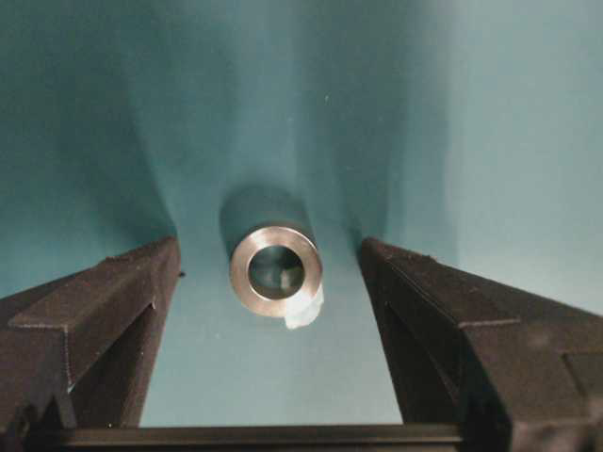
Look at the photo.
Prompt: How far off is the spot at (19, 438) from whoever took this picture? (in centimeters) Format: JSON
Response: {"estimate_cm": 8.5}

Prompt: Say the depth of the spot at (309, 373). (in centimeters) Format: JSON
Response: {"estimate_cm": 18.1}

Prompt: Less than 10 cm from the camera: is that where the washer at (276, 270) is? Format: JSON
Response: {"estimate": false}

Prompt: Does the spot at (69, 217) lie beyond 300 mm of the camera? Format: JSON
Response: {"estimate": false}

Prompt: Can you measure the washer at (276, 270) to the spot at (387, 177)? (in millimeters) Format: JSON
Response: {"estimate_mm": 42}

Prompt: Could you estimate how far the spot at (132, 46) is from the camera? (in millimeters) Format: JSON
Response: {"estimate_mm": 160}

